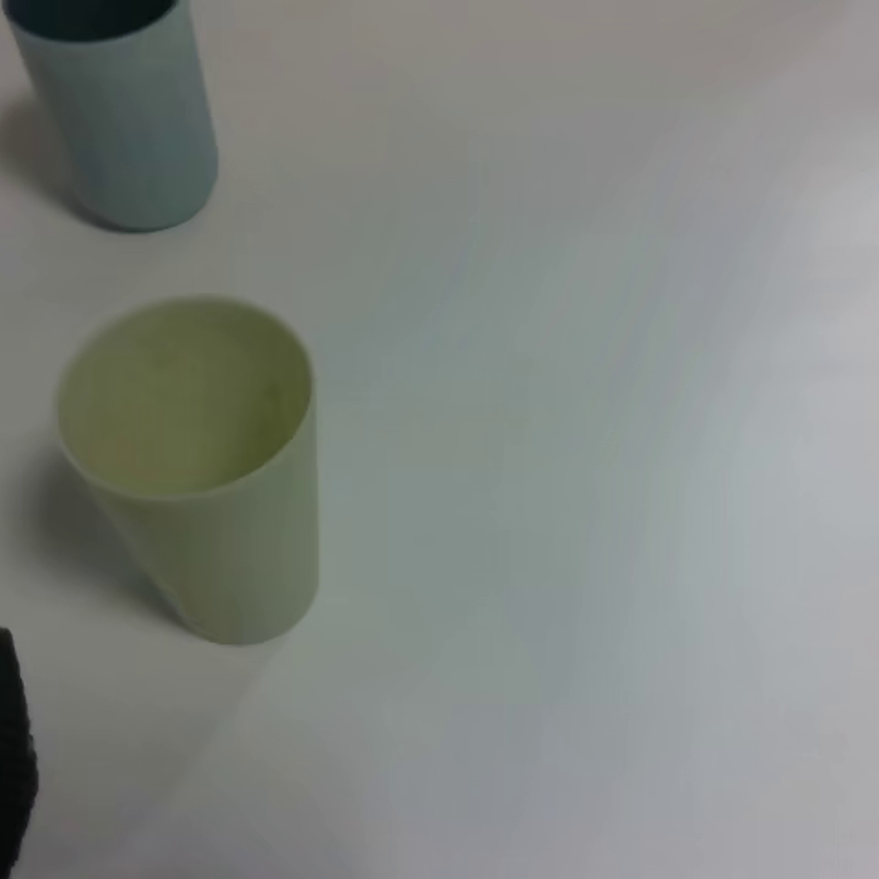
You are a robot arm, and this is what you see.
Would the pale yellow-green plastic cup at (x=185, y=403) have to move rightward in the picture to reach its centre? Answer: Yes
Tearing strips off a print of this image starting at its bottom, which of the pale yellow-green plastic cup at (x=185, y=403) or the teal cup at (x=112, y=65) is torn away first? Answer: The pale yellow-green plastic cup
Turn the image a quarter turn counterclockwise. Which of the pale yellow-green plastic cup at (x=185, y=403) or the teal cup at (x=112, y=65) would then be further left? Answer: The teal cup
